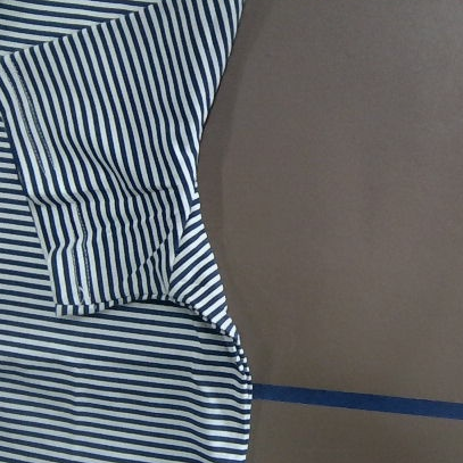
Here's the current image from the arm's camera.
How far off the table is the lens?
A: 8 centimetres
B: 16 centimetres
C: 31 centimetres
C
